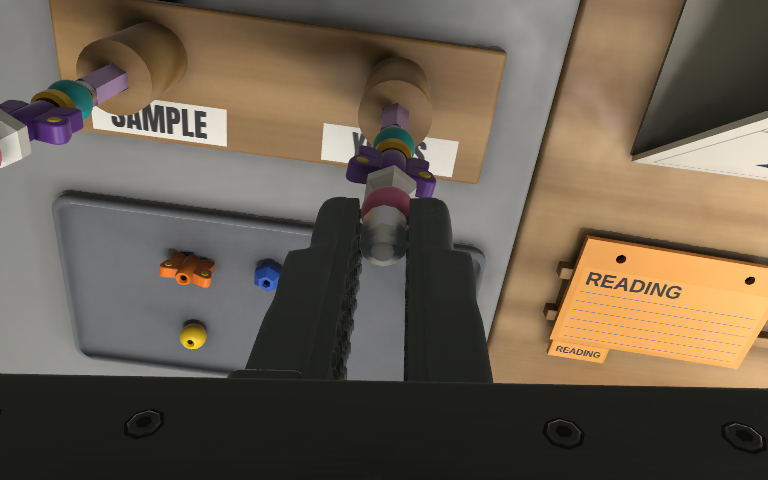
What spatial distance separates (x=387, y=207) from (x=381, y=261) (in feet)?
0.053

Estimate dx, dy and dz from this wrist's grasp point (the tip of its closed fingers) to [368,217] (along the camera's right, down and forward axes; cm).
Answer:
(-0.4, -0.3, -0.6)

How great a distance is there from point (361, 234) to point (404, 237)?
0.011m

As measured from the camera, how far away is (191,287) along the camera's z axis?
0.359 meters

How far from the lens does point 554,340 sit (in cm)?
38.0

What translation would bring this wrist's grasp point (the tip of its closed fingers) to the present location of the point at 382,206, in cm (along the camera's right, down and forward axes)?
(-0.1, -0.6, -0.4)

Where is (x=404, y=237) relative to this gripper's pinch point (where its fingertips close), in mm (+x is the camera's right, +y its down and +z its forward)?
(5, 2, -12)

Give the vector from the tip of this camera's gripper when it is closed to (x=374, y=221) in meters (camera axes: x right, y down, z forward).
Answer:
(-0.003, -0.002, -0.011)

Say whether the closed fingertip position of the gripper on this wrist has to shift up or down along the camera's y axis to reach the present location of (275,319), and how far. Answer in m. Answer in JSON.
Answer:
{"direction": "down", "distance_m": 0.018}

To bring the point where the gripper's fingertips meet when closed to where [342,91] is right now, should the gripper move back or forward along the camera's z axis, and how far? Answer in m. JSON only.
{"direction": "forward", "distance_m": 0.127}

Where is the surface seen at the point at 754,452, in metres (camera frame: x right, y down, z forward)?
(0.042, 0.024, 0.066)

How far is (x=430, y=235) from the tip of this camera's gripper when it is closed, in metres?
0.027

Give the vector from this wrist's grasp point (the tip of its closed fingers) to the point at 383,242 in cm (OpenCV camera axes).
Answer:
(0.0, 0.4, -1.4)

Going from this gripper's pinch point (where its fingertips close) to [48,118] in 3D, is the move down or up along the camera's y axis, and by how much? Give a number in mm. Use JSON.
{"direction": "up", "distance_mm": 36}

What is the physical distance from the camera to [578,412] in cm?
7.2

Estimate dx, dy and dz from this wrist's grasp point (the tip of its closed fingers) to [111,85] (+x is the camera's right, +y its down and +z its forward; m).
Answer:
(-0.109, -0.059, 0.070)

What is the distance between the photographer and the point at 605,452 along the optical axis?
6.7cm

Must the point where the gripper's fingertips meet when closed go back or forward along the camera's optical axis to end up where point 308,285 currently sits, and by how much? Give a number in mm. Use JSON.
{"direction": "back", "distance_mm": 44}

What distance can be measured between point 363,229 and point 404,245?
0.012 meters

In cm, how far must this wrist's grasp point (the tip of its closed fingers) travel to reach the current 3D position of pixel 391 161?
3.6
